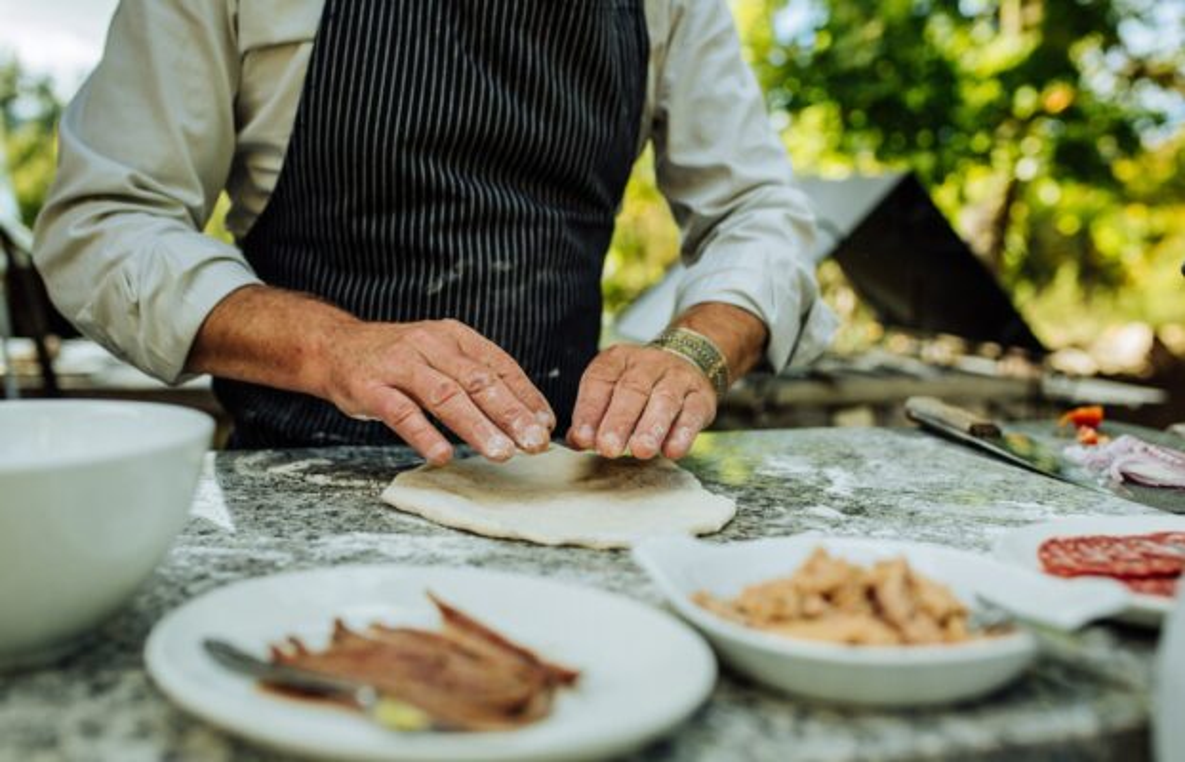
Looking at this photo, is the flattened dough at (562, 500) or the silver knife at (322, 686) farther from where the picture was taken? The flattened dough
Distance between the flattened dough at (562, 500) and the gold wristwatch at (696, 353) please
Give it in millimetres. 208 mm
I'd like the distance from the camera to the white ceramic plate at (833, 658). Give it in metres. 0.699 m
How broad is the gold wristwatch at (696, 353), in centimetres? 2.3 cm
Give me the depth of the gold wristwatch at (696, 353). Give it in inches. 46.5 in
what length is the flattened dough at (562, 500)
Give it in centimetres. 23.1 cm
